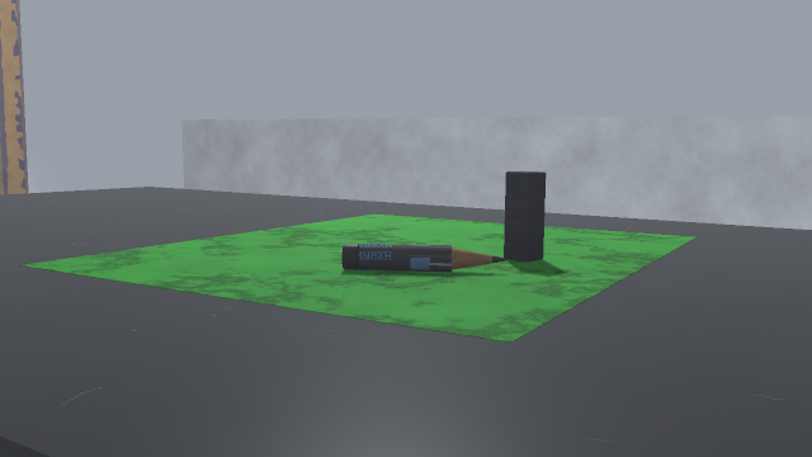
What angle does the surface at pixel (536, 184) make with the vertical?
roughly 0 degrees

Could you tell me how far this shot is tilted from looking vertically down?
roughly 83 degrees

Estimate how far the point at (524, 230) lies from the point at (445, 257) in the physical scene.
roughly 7.5 cm

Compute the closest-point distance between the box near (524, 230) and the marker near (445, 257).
roughly 4.5 cm

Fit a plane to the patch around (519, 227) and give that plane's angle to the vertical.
roughly 0 degrees

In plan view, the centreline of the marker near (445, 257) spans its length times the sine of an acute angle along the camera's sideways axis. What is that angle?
roughly 87 degrees

